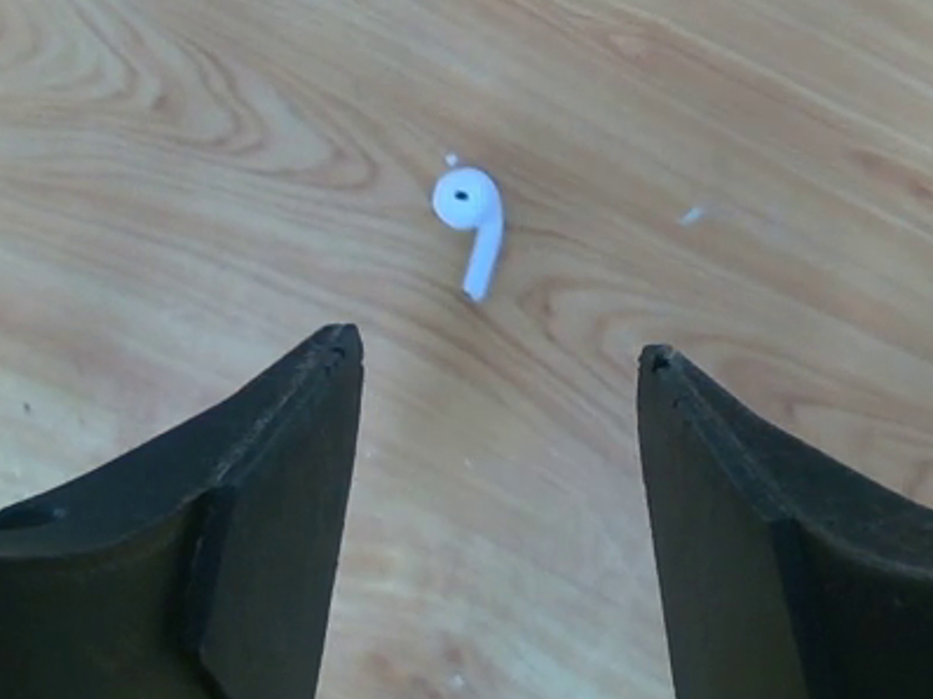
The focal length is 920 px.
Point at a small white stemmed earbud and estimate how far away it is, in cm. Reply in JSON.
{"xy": [465, 200], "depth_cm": 23.1}
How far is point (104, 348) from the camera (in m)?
0.229
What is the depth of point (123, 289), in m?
0.230
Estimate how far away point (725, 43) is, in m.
0.242
